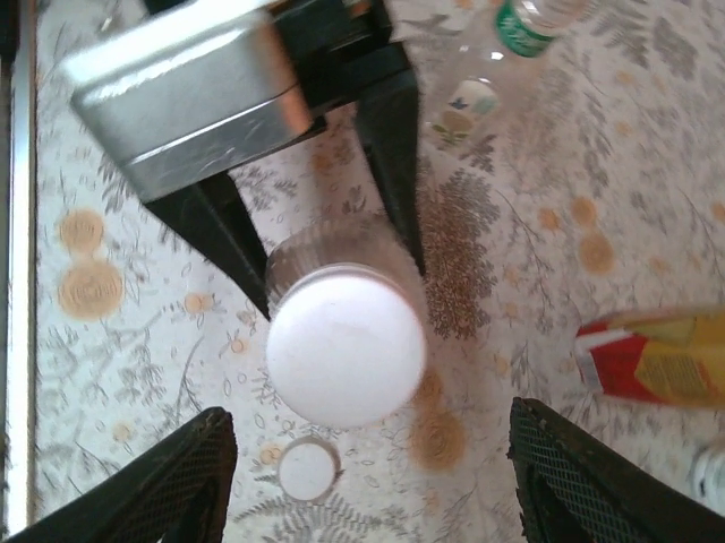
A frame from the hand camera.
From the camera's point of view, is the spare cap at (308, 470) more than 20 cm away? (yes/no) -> yes
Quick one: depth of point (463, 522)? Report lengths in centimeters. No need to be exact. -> 32 cm
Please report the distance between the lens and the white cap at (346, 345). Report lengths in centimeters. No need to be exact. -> 10 cm
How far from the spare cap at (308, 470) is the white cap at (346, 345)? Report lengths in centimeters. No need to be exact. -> 23 cm
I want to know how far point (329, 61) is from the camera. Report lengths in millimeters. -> 141 mm
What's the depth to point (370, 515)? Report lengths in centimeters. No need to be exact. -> 31 cm
